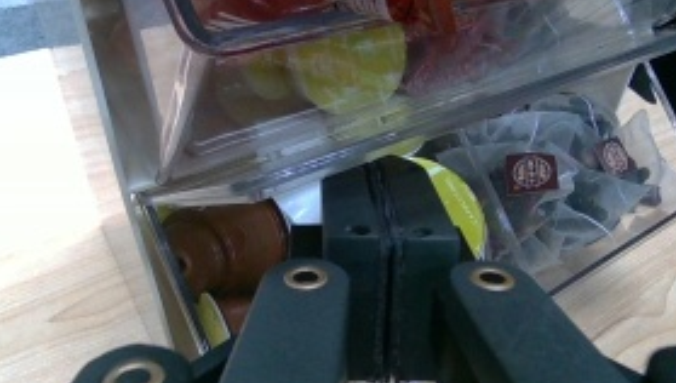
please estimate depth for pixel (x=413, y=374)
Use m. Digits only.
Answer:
0.089
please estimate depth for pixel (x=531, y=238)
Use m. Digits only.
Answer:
0.230
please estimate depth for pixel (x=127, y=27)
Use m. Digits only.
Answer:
0.115
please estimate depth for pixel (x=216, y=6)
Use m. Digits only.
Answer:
0.075
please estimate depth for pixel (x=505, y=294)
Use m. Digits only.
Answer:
0.074
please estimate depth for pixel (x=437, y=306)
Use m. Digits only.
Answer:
0.084
